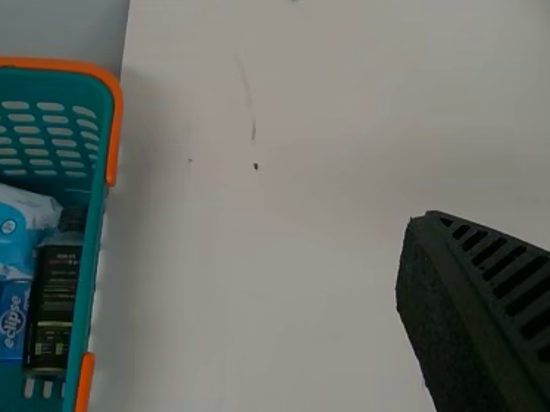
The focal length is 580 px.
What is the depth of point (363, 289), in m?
0.452
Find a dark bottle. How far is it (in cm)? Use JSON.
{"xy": [61, 252], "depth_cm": 54.3}
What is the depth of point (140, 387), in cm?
41.7
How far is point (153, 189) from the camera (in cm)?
49.1
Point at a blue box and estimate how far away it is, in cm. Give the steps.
Location: (12, 305)
Opposite edges: (6, 360), (13, 281)
Size in pixels = √((13 − 6)² + (360 − 281)²) = 79 px
True size ≈ 7.6 cm
Depth = focal length × true size ÷ size in pixels = 580 × 7.6 ÷ 79 = 55.8 cm
